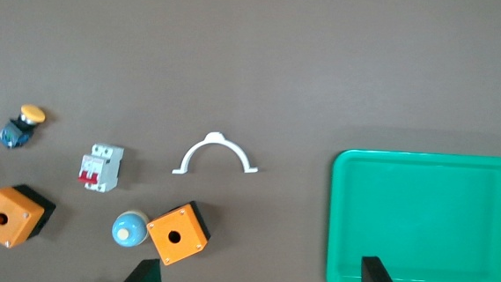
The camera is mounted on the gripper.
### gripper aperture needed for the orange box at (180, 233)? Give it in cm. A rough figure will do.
About 9 cm

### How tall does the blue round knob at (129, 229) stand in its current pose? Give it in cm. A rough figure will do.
About 4 cm

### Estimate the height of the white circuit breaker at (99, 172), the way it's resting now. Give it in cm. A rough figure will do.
About 7 cm

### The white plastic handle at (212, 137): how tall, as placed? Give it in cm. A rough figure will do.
About 2 cm

